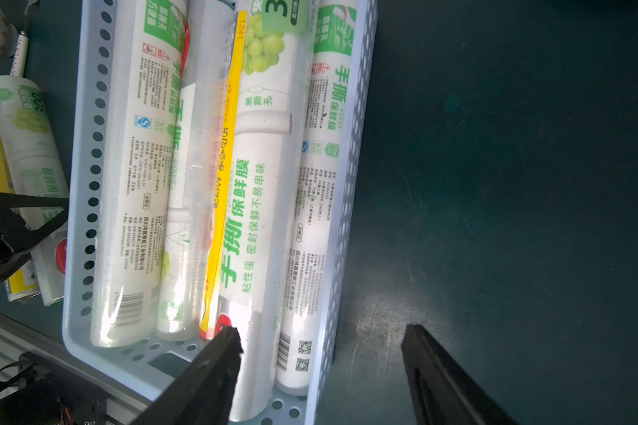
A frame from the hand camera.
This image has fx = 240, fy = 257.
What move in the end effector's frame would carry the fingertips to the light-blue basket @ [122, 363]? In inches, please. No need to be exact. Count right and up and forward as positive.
(-7, -5, 3)
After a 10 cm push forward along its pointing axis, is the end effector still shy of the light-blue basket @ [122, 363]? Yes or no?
no
